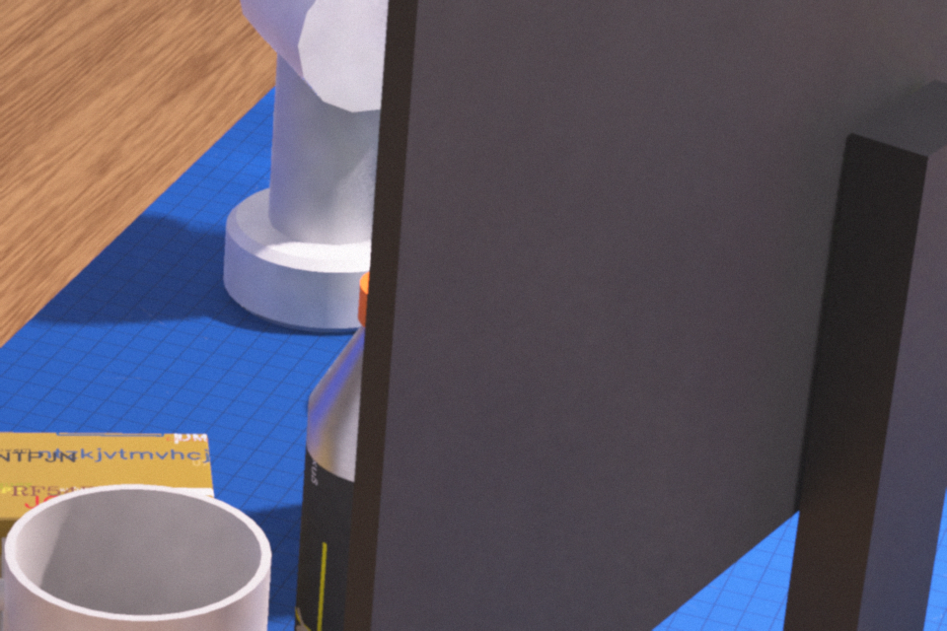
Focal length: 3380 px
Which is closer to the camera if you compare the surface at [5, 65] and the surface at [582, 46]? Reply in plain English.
Measured from the camera, the closer of the surface at [5, 65] and the surface at [582, 46] is the surface at [582, 46].
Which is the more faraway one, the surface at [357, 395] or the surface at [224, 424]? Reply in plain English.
Of the surface at [357, 395] and the surface at [224, 424], the more distant from the viewpoint is the surface at [224, 424].
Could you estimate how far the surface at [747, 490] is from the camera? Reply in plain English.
The surface at [747, 490] sits 1.007m from the camera.
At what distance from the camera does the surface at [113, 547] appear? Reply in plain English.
Seen from the camera, the surface at [113, 547] lies at a depth of 1.144m.
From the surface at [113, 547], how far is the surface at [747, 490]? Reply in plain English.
The surface at [113, 547] and the surface at [747, 490] are 0.247m apart.
